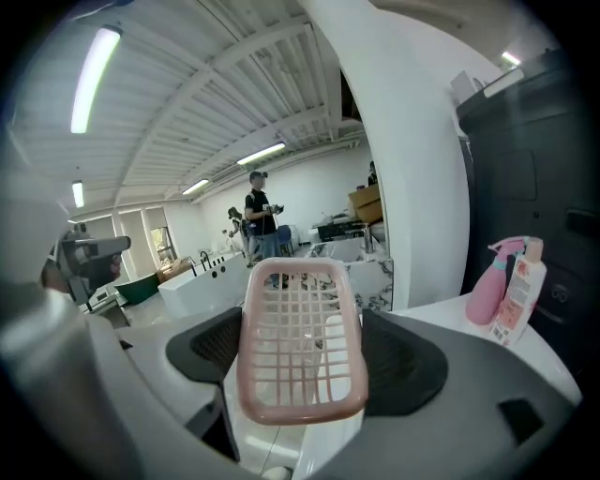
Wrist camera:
foreground pick, pixel (429, 295) vs pixel (203, 314): pixel (429, 295)
foreground pick, pixel (263, 160) vs pixel (196, 172): pixel (196, 172)
foreground pick, pixel (195, 147) vs pixel (360, 214): pixel (360, 214)
pixel (328, 127) distance from lens: 2.4 meters
